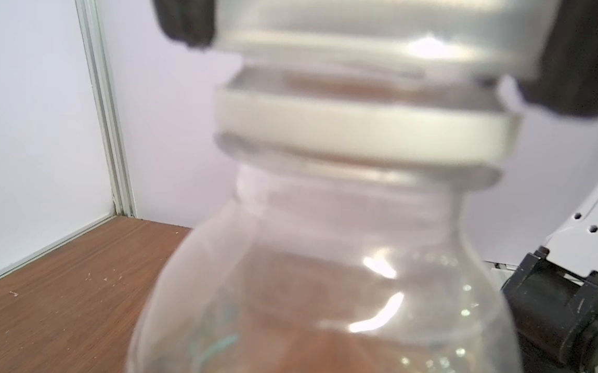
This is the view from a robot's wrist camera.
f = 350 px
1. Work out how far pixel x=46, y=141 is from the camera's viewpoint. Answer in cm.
61.0 centimetres or so.
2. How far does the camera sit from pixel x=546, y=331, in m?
It's 0.308 metres away.
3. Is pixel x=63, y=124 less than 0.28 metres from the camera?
No.
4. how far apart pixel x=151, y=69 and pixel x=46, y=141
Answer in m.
It's about 0.220 metres.
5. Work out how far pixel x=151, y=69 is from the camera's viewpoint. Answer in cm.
Depth: 67.2 centimetres.
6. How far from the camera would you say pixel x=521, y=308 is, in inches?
Its depth is about 13.0 inches.
